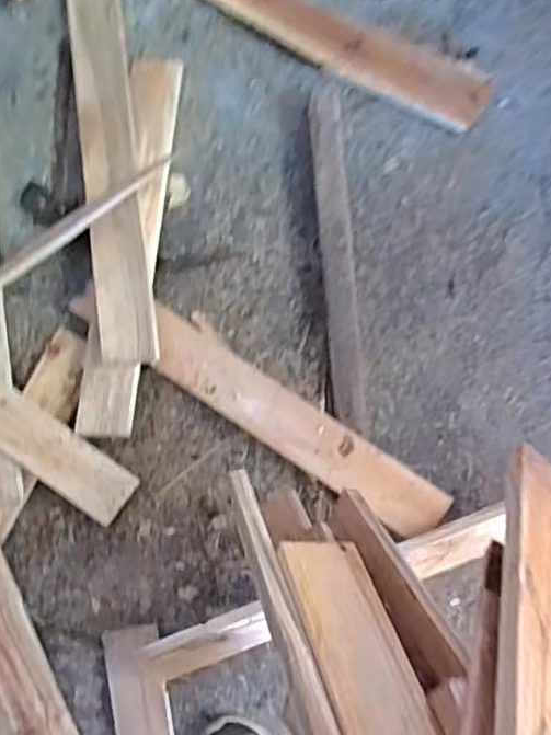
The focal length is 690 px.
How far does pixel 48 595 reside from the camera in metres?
0.818

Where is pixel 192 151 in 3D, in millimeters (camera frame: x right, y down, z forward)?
(-98, -254, 821)

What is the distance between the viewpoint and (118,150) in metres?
0.800

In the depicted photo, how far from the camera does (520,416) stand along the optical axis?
0.777 meters

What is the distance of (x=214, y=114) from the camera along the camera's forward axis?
824mm

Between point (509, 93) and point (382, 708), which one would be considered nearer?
point (382, 708)

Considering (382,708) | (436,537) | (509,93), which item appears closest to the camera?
(382,708)

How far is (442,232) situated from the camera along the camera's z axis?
2.616ft

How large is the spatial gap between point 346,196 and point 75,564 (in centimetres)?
53.4

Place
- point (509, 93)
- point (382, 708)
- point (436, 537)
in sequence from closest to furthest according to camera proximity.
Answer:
point (382, 708), point (436, 537), point (509, 93)

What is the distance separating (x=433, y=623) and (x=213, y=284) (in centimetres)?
47.0

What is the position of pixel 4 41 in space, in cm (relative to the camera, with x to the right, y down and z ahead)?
(-32.6, -39.2, 84.3)

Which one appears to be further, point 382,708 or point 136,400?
point 136,400

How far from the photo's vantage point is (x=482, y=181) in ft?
2.612

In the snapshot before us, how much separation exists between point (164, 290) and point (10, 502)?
31.0cm

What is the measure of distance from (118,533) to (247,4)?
0.642 m

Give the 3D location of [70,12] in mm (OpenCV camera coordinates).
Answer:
(-241, -417, 826)

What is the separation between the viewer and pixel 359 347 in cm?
77.2

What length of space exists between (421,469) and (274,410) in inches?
7.10

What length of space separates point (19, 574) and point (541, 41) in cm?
86.4

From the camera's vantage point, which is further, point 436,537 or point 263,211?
point 263,211

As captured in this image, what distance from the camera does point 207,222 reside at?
0.818m

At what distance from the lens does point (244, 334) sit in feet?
2.654
